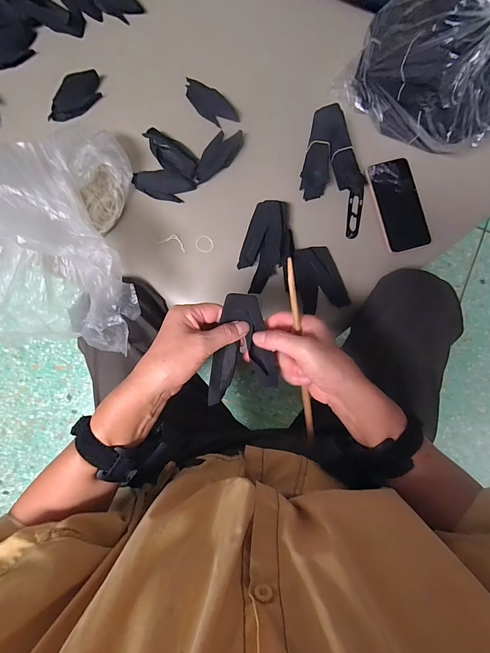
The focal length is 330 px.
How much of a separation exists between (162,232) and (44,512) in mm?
423

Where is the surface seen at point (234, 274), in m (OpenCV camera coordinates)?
(-0.017, -0.088, 0.548)

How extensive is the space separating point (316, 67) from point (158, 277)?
1.587ft

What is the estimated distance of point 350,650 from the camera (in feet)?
0.54

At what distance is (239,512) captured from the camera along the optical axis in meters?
0.26

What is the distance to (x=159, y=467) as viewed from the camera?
14.99 inches

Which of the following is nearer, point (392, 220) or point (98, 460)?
point (98, 460)

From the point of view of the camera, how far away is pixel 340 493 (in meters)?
0.28

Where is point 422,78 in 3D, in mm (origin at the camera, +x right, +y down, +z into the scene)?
(246, -344, 454)

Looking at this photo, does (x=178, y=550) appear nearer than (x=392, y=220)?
Yes

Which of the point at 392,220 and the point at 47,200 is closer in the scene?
the point at 47,200

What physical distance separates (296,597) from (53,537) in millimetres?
192

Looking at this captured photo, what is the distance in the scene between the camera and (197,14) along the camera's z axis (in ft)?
2.02

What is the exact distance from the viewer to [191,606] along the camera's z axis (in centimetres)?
20.3

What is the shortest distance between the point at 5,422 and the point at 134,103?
2.850 ft

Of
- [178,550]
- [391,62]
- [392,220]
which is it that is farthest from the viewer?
[392,220]

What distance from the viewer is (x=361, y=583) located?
0.20 metres

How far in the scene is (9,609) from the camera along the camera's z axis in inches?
8.22

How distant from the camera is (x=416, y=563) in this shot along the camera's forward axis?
220mm

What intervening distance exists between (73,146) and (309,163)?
0.36 meters

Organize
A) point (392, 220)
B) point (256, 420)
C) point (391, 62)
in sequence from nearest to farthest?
1. point (391, 62)
2. point (392, 220)
3. point (256, 420)

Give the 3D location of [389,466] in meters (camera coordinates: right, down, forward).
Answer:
(0.141, 0.137, 0.320)

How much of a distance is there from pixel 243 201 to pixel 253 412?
1.930 ft
